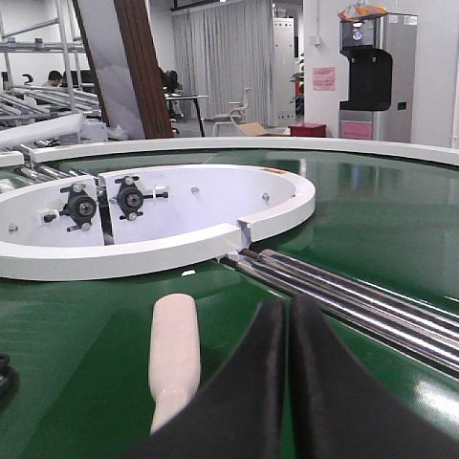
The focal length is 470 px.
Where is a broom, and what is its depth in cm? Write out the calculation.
Pixel: (176, 354)
Edge pixels: (148, 363), (201, 363)
Apparent span = 201 - 148 = 53 px
True span: about 3.8 cm
Depth = focal length * true span / apparent span = 470 * 3.8 / 53 = 33.7 cm
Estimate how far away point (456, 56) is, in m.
3.38
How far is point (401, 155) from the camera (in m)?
1.41
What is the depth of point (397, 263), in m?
0.65
